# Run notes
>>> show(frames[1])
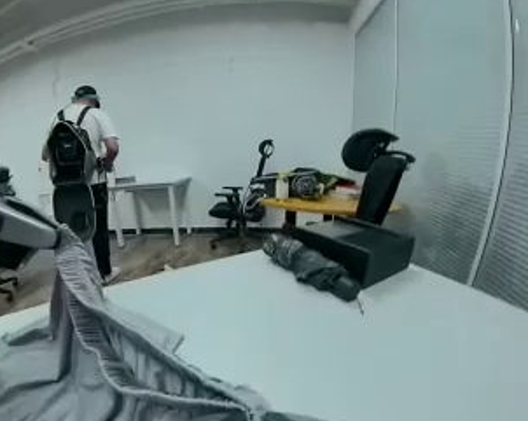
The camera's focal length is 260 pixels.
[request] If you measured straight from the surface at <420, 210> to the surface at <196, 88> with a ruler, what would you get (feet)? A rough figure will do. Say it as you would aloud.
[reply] Nine feet.
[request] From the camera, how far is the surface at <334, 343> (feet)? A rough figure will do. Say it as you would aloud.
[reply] One foot.
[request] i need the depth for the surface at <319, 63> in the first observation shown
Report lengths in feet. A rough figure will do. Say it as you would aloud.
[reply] Nine feet.
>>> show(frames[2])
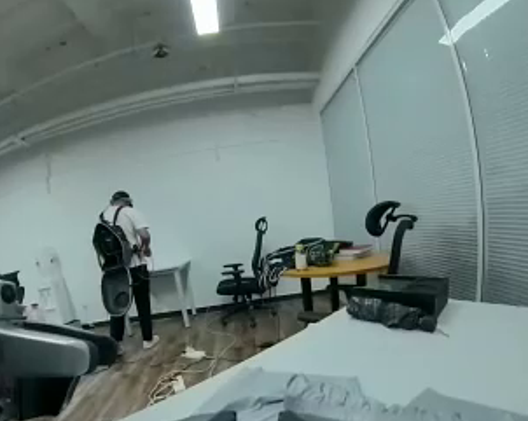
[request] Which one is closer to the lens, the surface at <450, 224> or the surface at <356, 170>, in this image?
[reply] The surface at <450, 224>.
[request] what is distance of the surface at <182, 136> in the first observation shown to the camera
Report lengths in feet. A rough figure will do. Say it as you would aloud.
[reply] Ten feet.
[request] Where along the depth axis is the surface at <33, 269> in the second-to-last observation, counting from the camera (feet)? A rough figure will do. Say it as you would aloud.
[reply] Seven feet.
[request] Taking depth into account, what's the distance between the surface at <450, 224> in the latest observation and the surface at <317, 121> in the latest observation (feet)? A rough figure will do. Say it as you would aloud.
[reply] Eight feet.
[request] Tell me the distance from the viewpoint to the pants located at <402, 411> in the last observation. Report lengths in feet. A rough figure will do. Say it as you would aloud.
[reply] One foot.
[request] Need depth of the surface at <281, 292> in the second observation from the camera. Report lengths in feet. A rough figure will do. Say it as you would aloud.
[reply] Eleven feet.
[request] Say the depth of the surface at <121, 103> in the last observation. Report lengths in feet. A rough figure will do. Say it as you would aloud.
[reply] Nine feet.
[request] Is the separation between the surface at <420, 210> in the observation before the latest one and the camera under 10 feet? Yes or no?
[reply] Yes.
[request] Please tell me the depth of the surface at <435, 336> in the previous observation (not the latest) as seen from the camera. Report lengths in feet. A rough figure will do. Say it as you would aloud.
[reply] One foot.
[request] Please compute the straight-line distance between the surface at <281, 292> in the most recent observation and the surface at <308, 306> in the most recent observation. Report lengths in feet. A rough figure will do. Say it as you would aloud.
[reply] Five feet.
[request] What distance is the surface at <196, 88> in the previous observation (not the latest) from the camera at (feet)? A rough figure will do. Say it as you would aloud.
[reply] Ten feet.
